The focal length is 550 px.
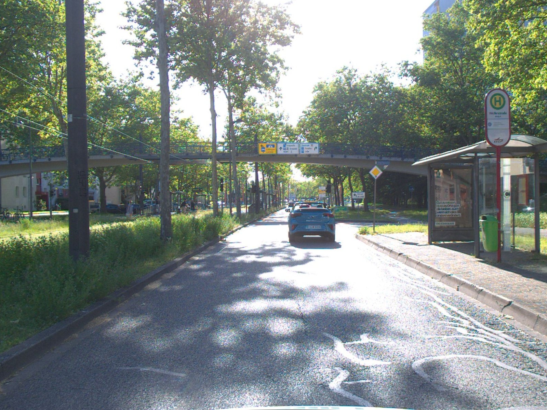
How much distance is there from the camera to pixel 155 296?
887cm

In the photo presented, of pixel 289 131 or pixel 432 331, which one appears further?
pixel 289 131

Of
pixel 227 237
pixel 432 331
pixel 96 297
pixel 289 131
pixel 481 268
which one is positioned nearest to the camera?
pixel 432 331

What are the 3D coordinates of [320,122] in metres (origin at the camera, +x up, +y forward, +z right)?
(9.12, 63.76, 5.47)

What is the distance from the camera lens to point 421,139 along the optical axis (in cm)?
6991

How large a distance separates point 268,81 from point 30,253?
939 inches

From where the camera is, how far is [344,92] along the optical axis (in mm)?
61281

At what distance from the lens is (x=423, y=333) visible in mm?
6456

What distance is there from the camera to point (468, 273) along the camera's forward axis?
1012cm

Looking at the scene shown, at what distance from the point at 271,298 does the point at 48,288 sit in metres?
3.31

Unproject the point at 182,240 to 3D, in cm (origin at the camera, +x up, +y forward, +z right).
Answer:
(-94, 1568, -257)

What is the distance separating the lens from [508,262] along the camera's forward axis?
11.0m

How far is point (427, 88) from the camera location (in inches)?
2116

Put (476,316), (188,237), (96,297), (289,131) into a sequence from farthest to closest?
(289,131) → (188,237) → (96,297) → (476,316)

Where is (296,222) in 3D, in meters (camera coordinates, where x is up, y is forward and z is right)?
(-0.62, 20.02, 0.83)

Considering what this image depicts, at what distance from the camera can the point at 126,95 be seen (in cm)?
7471

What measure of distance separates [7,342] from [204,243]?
1215 cm

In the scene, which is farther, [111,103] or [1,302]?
[111,103]

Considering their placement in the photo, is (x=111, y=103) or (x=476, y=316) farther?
(x=111, y=103)

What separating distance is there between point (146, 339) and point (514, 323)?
4.58 meters

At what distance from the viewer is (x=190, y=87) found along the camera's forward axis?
128ft

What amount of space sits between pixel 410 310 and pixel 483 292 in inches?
68.2

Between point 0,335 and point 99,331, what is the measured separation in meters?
1.16
